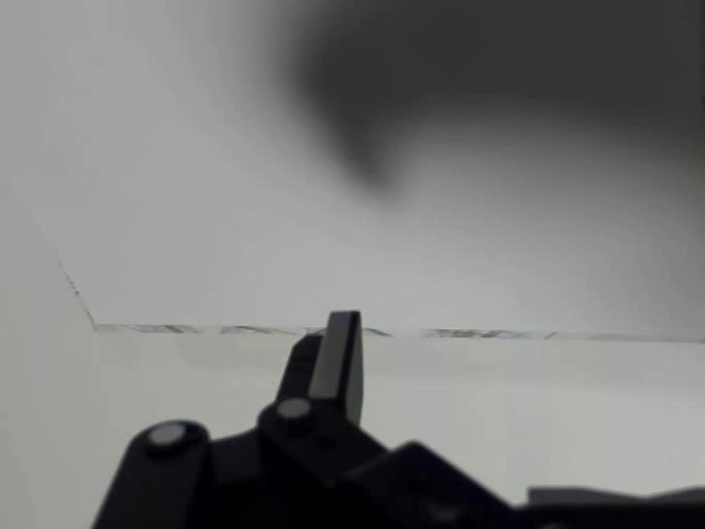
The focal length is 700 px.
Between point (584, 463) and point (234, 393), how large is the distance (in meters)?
0.154

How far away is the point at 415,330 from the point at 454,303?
20mm

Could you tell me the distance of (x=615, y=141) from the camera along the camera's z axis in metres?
0.168

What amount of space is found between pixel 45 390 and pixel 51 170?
161 mm

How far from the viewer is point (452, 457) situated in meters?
0.293

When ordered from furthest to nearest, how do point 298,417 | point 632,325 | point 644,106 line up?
point 632,325 > point 644,106 > point 298,417

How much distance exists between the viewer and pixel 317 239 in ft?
0.752

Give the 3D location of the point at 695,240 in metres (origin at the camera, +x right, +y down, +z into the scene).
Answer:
(0.089, -0.006, 0.175)

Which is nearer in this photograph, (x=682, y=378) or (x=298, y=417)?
(x=298, y=417)

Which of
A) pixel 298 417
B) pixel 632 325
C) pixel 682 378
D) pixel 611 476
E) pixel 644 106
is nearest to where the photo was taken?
pixel 298 417

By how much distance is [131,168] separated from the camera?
0.242 meters

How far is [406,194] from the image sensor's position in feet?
0.675

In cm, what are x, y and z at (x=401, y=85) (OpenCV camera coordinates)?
(1.3, -4.8, 18.6)

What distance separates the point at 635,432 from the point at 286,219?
0.482 ft

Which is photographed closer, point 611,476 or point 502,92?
point 502,92

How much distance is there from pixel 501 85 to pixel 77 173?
0.157 m

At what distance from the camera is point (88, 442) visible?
15.22 inches

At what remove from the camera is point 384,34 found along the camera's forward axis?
7.08 inches

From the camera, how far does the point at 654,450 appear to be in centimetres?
25.2

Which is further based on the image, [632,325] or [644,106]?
[632,325]

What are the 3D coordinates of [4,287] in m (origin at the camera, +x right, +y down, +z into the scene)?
(-0.163, 0.010, 0.346)

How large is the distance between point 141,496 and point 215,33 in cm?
14.3

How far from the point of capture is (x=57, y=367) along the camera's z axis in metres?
0.362
